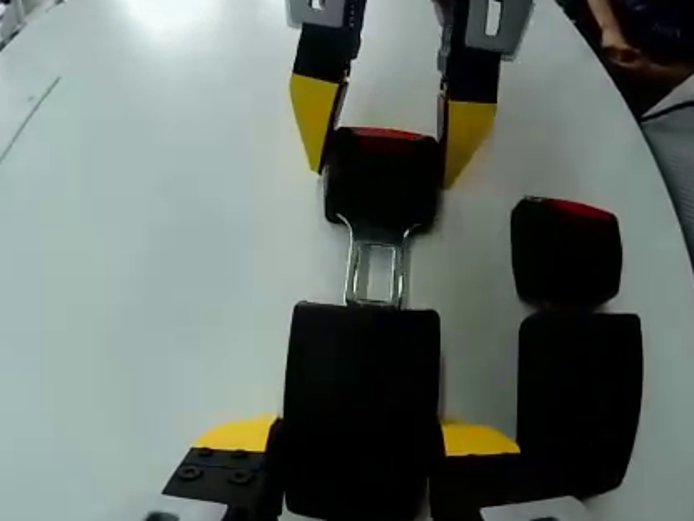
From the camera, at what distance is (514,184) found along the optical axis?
171mm

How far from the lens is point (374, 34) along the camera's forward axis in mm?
231

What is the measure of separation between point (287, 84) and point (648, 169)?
261mm

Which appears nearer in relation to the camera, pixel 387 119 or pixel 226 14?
pixel 387 119

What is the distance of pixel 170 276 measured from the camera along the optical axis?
0.496 ft

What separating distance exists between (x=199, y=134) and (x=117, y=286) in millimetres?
100

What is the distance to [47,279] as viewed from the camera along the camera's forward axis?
5.92 inches

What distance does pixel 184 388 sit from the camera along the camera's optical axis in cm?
13.1

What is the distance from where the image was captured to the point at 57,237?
0.162 metres

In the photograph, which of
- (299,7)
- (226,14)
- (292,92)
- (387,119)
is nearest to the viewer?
(299,7)

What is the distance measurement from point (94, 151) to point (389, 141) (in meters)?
0.199

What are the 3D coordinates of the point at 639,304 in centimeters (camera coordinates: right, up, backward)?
(15.7, -2.5, -14.1)

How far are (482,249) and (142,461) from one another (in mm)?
181

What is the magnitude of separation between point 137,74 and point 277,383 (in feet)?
0.871

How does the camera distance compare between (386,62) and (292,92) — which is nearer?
(292,92)

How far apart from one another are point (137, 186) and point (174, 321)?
0.088 metres

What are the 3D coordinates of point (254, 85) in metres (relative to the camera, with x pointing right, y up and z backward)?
(-0.061, 0.114, -0.206)

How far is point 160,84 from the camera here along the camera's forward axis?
215 mm

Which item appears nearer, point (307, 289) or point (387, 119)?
point (307, 289)

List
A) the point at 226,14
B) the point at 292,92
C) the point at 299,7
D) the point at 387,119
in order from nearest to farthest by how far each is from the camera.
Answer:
1. the point at 299,7
2. the point at 292,92
3. the point at 387,119
4. the point at 226,14

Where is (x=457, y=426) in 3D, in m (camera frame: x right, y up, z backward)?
(0.033, -0.050, -0.095)

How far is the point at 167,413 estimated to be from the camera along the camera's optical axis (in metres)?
0.125

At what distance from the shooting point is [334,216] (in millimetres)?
154
